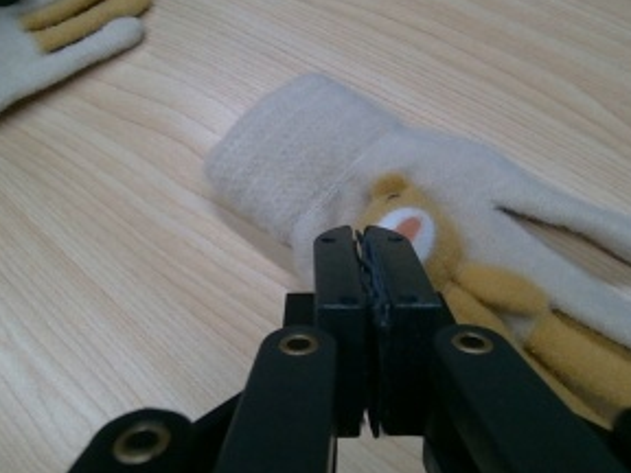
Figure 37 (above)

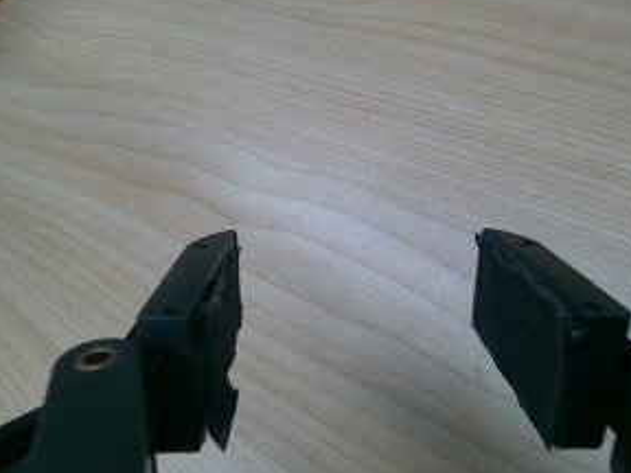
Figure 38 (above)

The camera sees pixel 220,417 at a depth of 0.08 m.
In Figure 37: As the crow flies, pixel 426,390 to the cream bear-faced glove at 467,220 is 0.11 m.
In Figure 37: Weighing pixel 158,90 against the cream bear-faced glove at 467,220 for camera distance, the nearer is the cream bear-faced glove at 467,220.
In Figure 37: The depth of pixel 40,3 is 0.25 m.
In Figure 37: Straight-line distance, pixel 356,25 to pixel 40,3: 0.17 m.
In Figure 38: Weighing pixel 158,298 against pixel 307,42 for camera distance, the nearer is pixel 158,298.
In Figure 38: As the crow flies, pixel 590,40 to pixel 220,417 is 0.19 m.
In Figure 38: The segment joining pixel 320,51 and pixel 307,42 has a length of 0.01 m.
